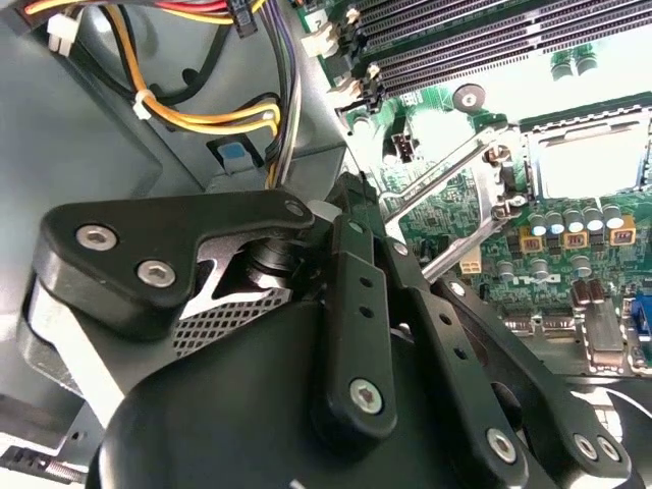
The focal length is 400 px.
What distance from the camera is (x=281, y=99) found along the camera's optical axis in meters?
0.156

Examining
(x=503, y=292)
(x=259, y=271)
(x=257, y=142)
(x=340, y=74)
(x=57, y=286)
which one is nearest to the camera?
(x=57, y=286)

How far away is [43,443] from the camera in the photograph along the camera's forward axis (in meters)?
0.110

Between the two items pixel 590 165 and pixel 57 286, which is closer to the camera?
pixel 57 286

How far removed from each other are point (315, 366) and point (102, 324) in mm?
38

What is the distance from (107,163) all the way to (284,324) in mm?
151

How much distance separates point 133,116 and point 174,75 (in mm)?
37

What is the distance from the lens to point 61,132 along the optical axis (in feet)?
0.552

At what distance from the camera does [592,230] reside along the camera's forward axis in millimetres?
187

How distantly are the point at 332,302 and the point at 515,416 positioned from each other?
2.11 inches

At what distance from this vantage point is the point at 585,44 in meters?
0.128

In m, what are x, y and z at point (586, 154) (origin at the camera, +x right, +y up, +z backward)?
(0.098, 0.033, -0.150)

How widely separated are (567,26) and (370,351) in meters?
0.116

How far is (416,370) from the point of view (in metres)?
0.088

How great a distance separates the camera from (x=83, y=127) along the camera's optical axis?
177 mm

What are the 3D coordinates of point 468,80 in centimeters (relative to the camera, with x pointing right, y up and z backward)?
(5.2, 5.9, -14.6)

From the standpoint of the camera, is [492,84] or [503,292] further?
[503,292]

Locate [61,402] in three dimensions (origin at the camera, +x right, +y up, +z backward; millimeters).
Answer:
(-103, -63, -157)

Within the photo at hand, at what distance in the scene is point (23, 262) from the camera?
0.151 metres

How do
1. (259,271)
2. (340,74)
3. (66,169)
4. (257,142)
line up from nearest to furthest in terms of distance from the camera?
(259,271) < (340,74) < (66,169) < (257,142)

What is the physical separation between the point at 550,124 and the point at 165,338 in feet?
0.489

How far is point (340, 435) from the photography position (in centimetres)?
6.0

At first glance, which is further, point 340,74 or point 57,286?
point 340,74
